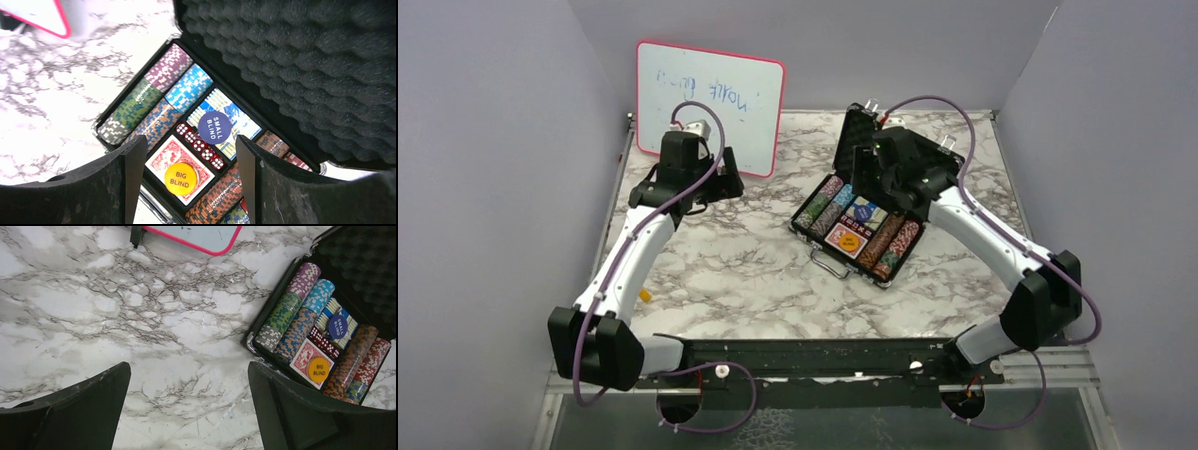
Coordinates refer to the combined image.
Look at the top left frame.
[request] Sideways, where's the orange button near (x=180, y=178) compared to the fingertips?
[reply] left 2.3 cm
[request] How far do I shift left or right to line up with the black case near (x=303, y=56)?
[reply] right 9.6 cm
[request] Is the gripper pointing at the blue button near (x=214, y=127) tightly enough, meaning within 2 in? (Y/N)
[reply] N
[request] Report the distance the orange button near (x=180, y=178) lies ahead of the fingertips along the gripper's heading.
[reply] 3.6 cm
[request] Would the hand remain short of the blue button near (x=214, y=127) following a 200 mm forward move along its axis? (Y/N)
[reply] N
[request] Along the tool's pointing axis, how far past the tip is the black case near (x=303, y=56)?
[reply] 6.8 cm
